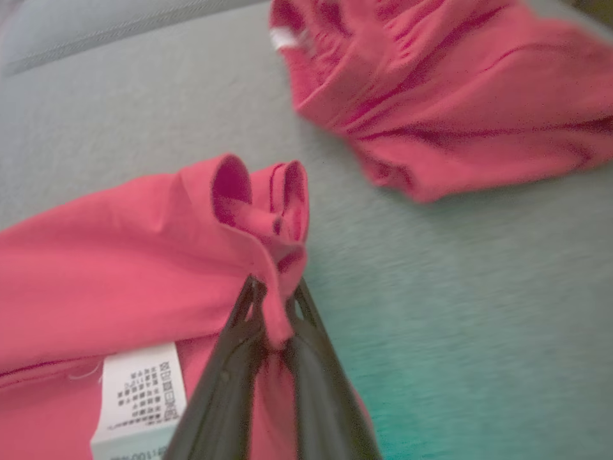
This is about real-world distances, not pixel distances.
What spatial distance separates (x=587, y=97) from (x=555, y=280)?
7.7 cm

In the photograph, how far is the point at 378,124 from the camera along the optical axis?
150mm

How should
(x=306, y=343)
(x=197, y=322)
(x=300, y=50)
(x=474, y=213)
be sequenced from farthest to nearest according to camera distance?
(x=300, y=50), (x=474, y=213), (x=197, y=322), (x=306, y=343)

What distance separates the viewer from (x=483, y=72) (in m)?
0.14

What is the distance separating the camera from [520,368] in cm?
11.7

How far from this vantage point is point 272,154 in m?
0.17

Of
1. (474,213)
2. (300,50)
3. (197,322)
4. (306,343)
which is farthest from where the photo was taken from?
(300,50)

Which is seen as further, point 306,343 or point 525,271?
point 525,271

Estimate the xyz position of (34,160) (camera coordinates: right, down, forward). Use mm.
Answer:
(-167, -44, 177)

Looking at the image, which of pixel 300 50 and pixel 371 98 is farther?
pixel 300 50

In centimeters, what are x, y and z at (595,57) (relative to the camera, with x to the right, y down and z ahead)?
(12.1, -7.2, 14.4)

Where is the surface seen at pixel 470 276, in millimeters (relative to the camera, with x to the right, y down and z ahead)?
(66, 19, 134)

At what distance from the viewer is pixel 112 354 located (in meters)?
0.11

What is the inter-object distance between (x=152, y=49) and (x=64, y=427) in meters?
0.27

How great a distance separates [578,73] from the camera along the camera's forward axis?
14.1cm

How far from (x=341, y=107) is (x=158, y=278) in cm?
10.6

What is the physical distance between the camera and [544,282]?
0.13 m

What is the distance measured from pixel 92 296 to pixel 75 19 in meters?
0.48

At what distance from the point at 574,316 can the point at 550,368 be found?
24mm

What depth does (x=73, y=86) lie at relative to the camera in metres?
0.23

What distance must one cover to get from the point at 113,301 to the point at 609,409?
7.20 inches

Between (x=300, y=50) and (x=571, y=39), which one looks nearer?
(x=571, y=39)

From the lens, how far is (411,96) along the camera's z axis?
14.5 cm
